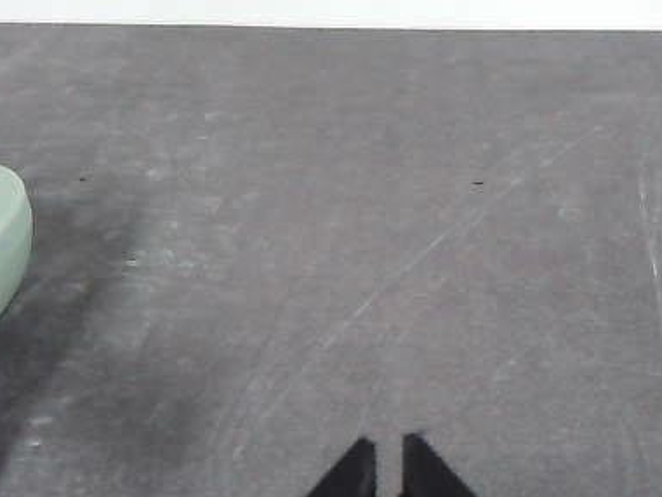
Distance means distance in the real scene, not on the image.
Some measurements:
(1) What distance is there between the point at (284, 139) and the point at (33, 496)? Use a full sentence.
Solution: The Euclidean distance from the point at (284, 139) to the point at (33, 496) measures 285 mm.
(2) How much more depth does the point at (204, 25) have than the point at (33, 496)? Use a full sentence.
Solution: The additional distance from the camera to the point at (204, 25), beyond the point at (33, 496), is 432 mm.
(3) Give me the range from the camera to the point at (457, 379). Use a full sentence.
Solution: The camera is separated from the point at (457, 379) by 304 mm.
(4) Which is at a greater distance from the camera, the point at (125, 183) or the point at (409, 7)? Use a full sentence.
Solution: Of the two, the point at (125, 183) and the point at (409, 7), the farther is the point at (409, 7).
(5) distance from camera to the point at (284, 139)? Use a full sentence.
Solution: In this image, the depth of the point at (284, 139) is roughly 496 mm.
